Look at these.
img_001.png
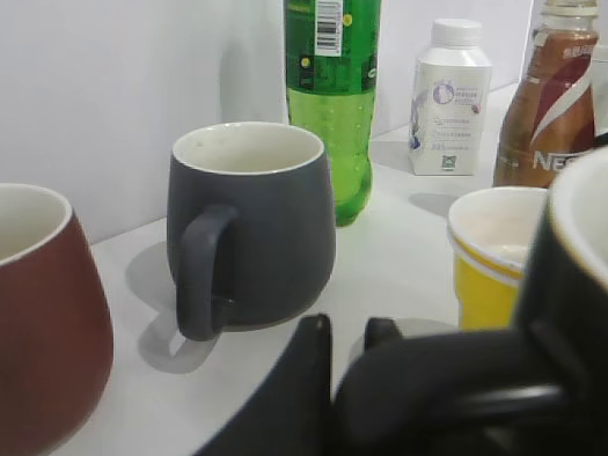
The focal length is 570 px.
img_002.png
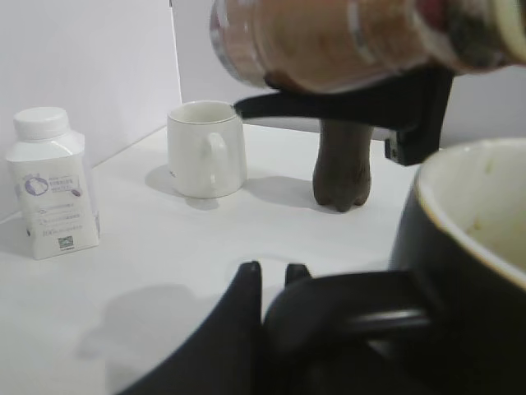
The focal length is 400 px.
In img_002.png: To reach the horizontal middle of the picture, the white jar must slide right.
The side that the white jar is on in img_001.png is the right.
